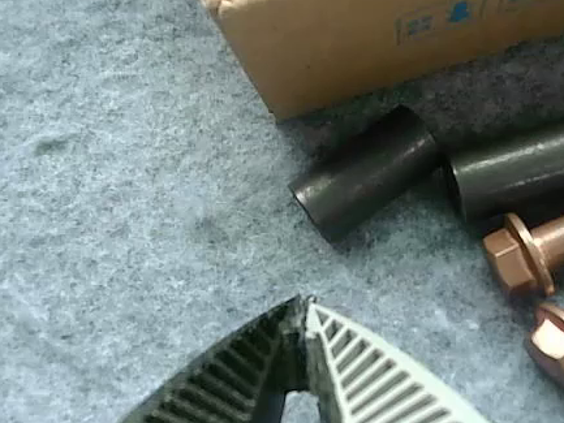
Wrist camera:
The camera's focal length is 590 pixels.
(1) how far away is the point at (387, 38) from the camera in this shot
Answer in inches. Digits only.
Solution: 5.0
(2) Tell me the distance from the camera to the point at (332, 225). Answer in inches. Digits only.
Solution: 5.2
(3) How far does the point at (255, 145) sit from the point at (332, 225) in inches? Digits only.
Solution: 1.4
(4) Tell me if the point at (447, 361) is beyond 8 inches from the camera. Return a boolean.
Solution: false
(5) How far off is the point at (24, 26) from whoever took this picture in inches? Digits only.
Solution: 7.1
(6) Straight-line distance, the point at (387, 38) to the point at (78, 281) in inches? Digits only.
Solution: 3.9
